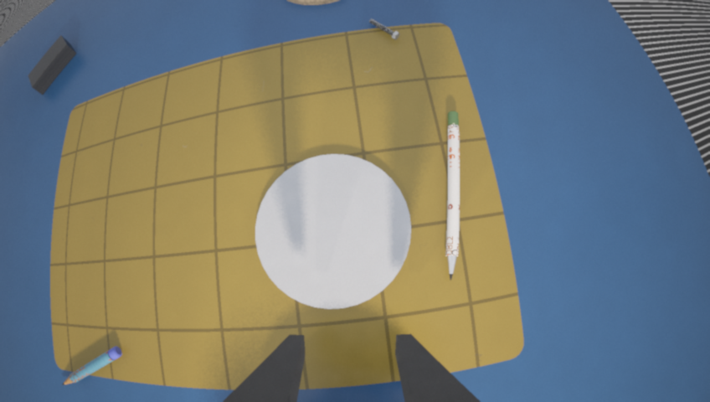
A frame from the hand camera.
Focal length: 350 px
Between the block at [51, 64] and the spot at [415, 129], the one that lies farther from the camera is the block at [51, 64].
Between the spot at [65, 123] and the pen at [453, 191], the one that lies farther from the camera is the spot at [65, 123].
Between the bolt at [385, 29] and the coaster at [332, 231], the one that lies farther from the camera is the bolt.
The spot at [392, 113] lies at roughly 9 in from the camera.
